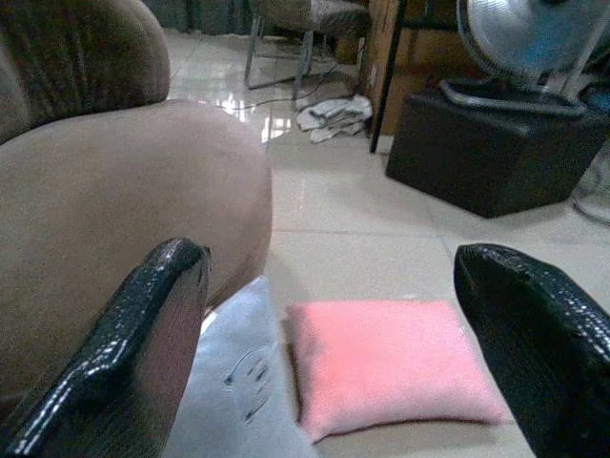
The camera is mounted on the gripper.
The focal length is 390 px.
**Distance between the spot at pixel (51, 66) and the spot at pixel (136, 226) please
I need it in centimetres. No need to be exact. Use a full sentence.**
The spot at pixel (51, 66) and the spot at pixel (136, 226) are 47 centimetres apart.

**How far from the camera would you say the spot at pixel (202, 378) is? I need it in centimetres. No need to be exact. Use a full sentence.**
The z-distance from the camera to the spot at pixel (202, 378) is 41 centimetres.

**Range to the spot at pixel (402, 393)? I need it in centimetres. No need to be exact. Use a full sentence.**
Measured from the camera, the spot at pixel (402, 393) is 64 centimetres away.

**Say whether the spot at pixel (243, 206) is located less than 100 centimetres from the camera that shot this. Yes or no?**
yes

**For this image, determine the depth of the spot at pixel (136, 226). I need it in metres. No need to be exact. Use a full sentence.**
From where the picture was taken, the spot at pixel (136, 226) is about 0.51 metres away.

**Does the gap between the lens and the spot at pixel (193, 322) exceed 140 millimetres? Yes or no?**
no

